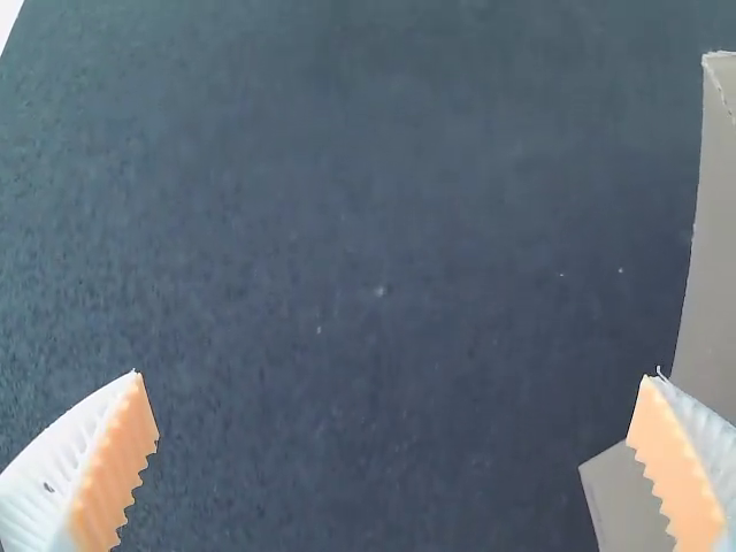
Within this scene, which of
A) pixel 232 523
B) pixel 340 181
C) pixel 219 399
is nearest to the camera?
pixel 232 523

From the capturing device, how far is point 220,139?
35.5 cm

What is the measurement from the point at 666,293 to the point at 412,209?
0.147 metres

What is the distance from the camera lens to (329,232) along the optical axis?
0.329 metres

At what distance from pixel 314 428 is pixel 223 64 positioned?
24.6cm

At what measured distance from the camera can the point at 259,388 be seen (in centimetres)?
29.2

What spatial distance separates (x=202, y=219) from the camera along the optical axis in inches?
13.05

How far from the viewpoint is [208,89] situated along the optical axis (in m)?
0.373

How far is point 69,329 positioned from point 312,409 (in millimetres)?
143

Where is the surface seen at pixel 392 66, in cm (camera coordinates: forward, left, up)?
(38.3, 0.3, 14.0)

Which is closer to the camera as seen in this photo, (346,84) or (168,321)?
(168,321)

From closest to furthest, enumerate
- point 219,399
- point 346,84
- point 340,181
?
point 219,399
point 340,181
point 346,84

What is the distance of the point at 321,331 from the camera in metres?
0.306

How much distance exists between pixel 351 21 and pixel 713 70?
31.8 centimetres

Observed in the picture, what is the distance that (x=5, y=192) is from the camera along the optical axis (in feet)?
1.117

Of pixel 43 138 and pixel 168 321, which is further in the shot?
pixel 43 138

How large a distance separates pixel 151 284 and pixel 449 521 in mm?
192

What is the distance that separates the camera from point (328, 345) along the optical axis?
0.993 feet

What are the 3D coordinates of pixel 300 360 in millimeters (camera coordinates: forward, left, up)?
(299, 46, -35)

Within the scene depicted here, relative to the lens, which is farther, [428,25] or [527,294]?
[428,25]

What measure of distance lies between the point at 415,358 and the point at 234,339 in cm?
8.9

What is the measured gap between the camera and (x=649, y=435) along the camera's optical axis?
0.379 ft

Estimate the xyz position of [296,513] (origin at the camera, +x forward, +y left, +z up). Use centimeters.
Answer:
(26.7, 4.5, -10.2)
